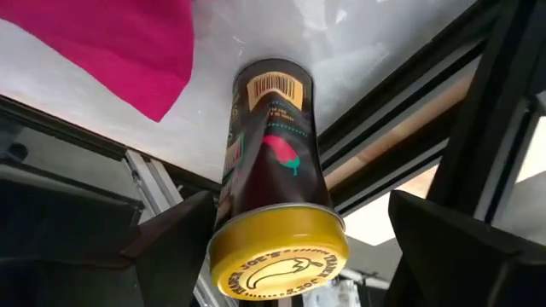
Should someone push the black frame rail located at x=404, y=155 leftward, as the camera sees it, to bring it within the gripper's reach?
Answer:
Yes.
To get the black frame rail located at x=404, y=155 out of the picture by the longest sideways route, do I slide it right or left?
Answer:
Left.
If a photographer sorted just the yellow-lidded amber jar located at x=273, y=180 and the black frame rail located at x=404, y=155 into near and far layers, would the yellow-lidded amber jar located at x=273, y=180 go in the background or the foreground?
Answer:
The foreground.
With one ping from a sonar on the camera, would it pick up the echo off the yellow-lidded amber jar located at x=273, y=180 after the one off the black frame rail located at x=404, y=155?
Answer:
No.
